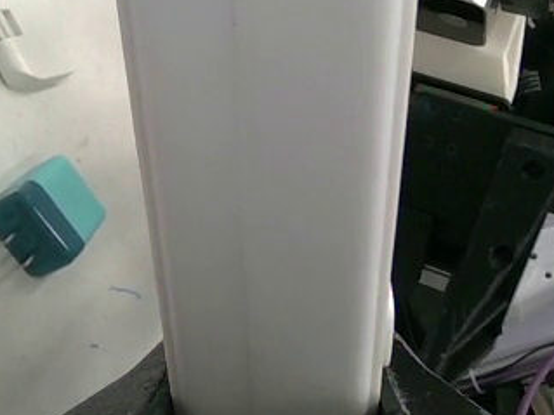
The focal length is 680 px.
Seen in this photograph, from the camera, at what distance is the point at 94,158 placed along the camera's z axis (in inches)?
15.84

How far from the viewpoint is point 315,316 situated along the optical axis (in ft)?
0.276

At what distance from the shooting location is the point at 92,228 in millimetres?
335

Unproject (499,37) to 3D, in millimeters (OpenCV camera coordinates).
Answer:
(76, -59, 227)

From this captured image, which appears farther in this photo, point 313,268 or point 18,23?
point 18,23

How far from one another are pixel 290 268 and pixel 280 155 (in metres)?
0.015

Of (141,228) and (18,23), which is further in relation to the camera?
(141,228)

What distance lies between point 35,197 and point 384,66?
267 mm

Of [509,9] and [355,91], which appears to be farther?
[509,9]

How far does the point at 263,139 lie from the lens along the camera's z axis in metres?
0.073

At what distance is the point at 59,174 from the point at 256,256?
0.877 feet

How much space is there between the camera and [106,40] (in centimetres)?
46.4

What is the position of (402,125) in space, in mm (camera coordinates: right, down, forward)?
(14, -9, 75)

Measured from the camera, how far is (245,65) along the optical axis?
0.226ft

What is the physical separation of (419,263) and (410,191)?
28 millimetres

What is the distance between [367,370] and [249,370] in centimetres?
1.6

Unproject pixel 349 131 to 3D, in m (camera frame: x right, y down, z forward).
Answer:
(0.008, -0.008, 0.072)

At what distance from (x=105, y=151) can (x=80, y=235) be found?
10.3cm

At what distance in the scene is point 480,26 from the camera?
0.220 m

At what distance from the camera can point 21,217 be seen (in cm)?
30.9

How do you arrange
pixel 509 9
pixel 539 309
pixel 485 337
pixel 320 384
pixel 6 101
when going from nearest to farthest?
pixel 320 384, pixel 509 9, pixel 485 337, pixel 6 101, pixel 539 309

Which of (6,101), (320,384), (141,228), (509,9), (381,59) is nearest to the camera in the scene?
(381,59)

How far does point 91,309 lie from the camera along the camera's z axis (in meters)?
0.350
